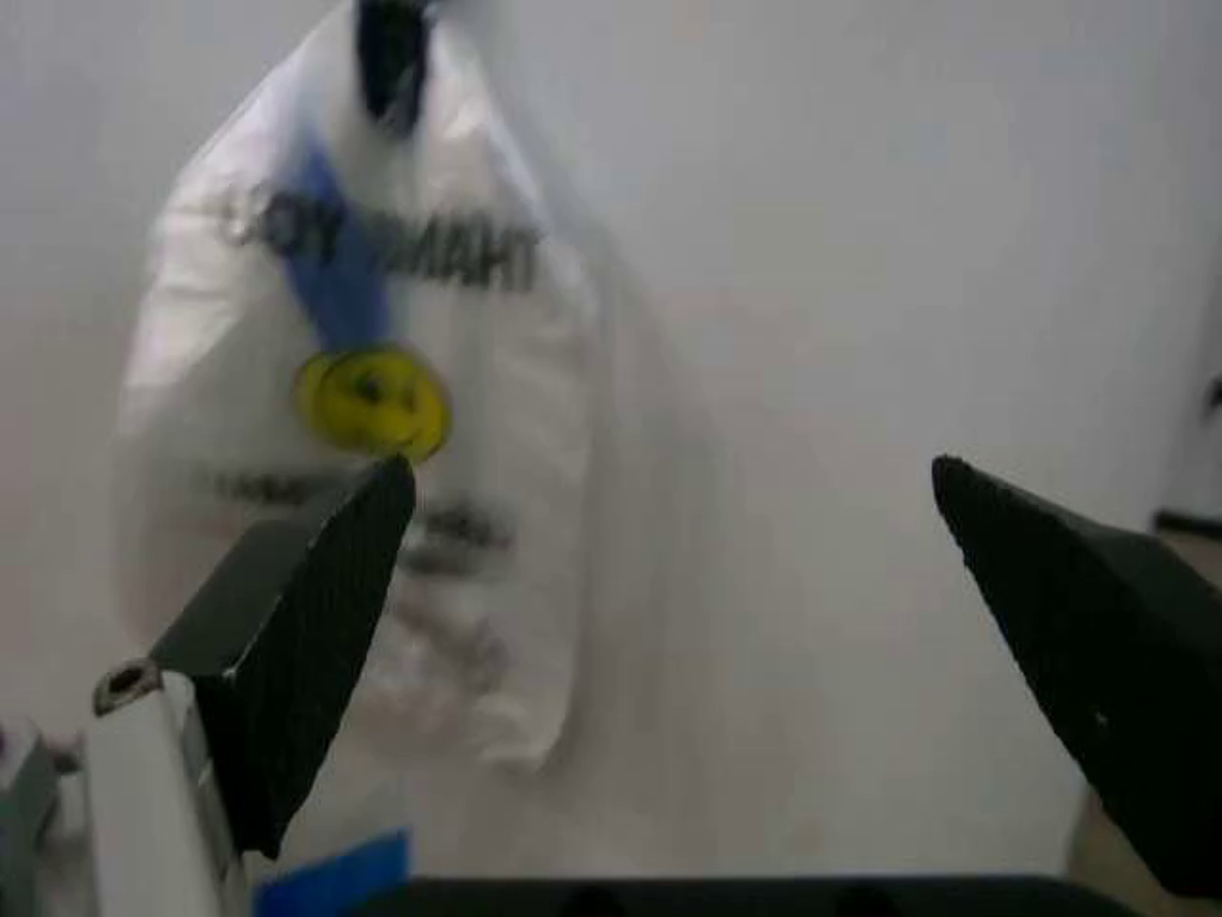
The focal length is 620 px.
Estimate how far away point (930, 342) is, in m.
0.390
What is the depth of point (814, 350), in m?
0.404
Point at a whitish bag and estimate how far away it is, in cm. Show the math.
Pixel: (367, 291)
Endpoints: (131, 359), (589, 394)
Apparent span = √((589 - 131)² + (394 - 359)²) = 459 px
True span ≈ 30.6 cm
Distance from the camera = focal length × true span / apparent span = 620 × 30.6 / 459 = 41.3 cm
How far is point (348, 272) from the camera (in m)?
0.430
